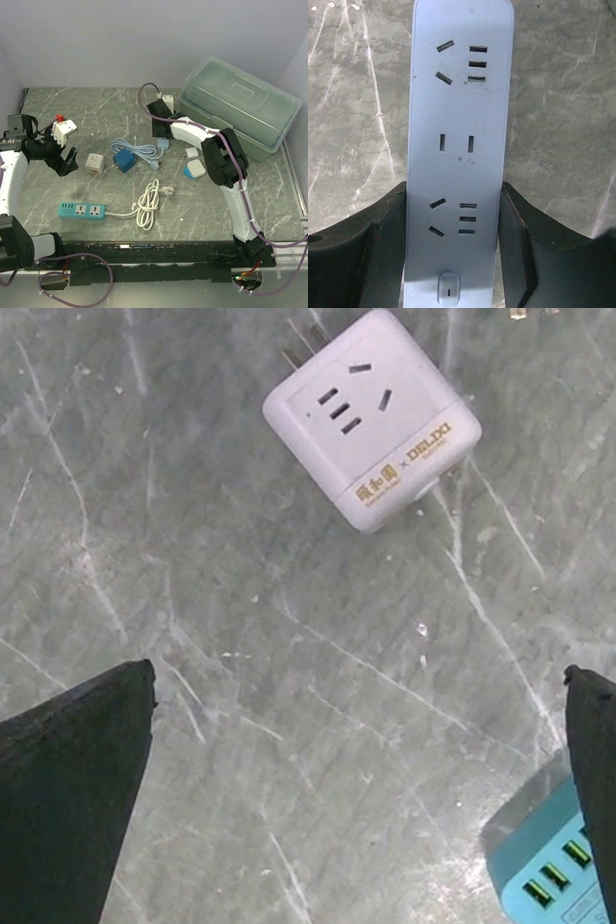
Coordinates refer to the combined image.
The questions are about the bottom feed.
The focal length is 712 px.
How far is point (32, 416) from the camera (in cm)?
29.9
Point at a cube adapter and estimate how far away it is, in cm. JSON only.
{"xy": [374, 419], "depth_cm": 24.0}
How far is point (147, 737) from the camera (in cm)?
14.8
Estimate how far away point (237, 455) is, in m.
0.299
